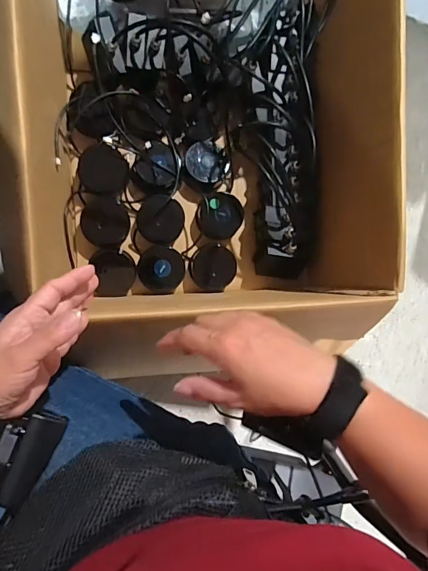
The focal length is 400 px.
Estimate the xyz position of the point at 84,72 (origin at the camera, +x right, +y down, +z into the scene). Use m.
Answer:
(-0.202, -0.330, 0.623)

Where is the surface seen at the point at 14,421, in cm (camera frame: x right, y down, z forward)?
(-15.5, 10.5, 31.1)

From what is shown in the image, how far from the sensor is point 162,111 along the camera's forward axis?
0.599 m

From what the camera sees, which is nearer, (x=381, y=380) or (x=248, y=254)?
(x=248, y=254)

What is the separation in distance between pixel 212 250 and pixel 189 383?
345 mm

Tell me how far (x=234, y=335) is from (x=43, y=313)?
0.156m

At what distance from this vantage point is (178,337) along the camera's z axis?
322 millimetres

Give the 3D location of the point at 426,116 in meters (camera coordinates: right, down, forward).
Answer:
(0.558, -0.445, 1.057)

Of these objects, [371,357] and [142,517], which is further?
[371,357]

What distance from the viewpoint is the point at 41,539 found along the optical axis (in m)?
0.304

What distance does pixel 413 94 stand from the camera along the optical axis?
104.5 cm

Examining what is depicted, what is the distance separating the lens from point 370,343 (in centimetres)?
106.4

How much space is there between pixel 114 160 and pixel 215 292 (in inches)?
10.00

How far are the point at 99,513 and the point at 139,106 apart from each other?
523 mm

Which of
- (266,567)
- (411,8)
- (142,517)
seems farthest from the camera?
(411,8)

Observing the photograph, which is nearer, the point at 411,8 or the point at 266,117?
the point at 266,117

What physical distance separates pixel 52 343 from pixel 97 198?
0.364m

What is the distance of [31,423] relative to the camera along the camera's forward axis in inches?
12.27

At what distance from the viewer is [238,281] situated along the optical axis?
66.0 cm

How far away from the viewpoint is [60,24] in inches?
21.60

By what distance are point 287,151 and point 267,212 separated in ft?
0.324

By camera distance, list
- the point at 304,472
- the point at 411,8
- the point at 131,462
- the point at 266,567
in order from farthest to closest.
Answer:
the point at 411,8 → the point at 304,472 → the point at 131,462 → the point at 266,567

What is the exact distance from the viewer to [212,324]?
32.1 centimetres
